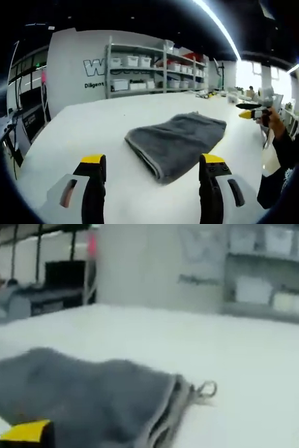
Report the depth value at the spot at (6, 348). Answer in millimeters. Answer in JSON. -> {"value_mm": 489}
The spot at (189, 272) is it farther from camera than the spot at (255, 302)? Answer in JSON. -> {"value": true}
What's the camera's distance to the spot at (247, 261), in millimeters? Answer in JSON. -> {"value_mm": 2516}
Who's farther from the camera here, the spot at (81, 343) or the spot at (100, 406)? Answer in JSON. -> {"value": "spot at (81, 343)"}
Tell me the distance from the viewpoint to the spot at (227, 423). Answer in millimeters. Answer in JSON. -> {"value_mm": 257}
what's the real distance the spot at (6, 348) to the spot at (189, 272)
Answer in millimeters. Answer in JSON. -> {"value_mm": 2703}
Straight-line distance, the spot at (81, 343) to the spot at (100, 406), in millimeters? Answer in JSON. -> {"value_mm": 354}
